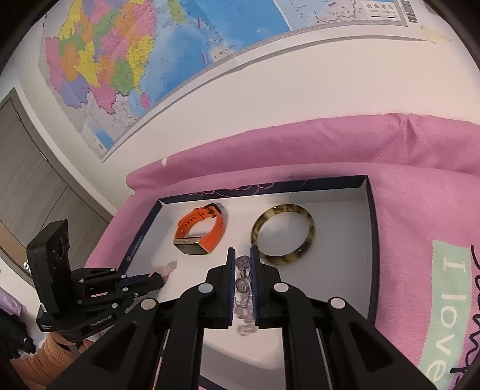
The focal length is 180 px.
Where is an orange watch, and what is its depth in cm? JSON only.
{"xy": [190, 245], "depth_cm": 19.1}
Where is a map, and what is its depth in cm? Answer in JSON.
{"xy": [114, 73], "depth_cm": 22.1}
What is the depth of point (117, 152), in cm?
47.1
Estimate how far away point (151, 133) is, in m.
0.342
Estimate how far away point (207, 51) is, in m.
0.168
